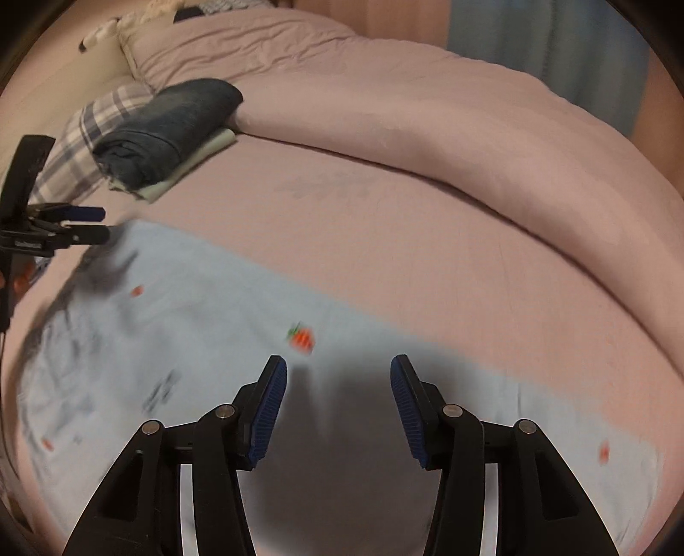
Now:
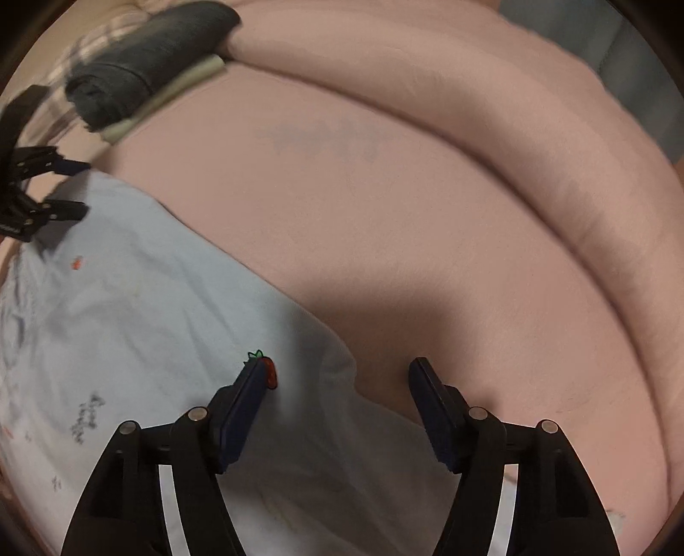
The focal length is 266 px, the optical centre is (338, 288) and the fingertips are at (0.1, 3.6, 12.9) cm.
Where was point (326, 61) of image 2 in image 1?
[317, 127]
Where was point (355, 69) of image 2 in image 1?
[339, 132]
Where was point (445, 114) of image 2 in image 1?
[408, 158]
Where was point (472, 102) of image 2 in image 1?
[423, 145]
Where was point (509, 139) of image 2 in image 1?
[455, 163]
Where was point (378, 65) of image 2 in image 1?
[356, 126]
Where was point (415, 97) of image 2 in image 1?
[386, 148]
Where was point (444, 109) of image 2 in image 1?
[407, 154]
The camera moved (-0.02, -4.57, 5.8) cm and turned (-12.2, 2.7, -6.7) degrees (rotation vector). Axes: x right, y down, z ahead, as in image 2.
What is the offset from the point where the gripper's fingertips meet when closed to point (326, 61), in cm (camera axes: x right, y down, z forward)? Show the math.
Match in image 1: (317, 127)
Lens distortion: too large to triangulate
Depth by eye ≈ 18.7 cm
Right of the camera ≈ -1.2 cm
Down from the camera ≈ -22.1 cm
Offset = (right, down, depth) - fingertips = (-1.2, -22.1, 18.7) - (0.1, 3.6, 12.9) = (-1.3, -25.7, 5.8) cm
Is that point where the fingertips would close? no
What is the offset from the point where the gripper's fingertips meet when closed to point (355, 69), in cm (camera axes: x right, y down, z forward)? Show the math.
Match in image 1: (339, 132)
Lens distortion: too large to triangulate
Depth by eye ≈ 17.7 cm
Right of the camera ≈ 1.5 cm
Down from the camera ≈ -19.8 cm
Offset = (right, down, depth) - fingertips = (1.5, -19.8, 17.7) - (0.1, 3.6, 12.9) = (1.4, -23.4, 4.8) cm
Is that point where the fingertips would close? no
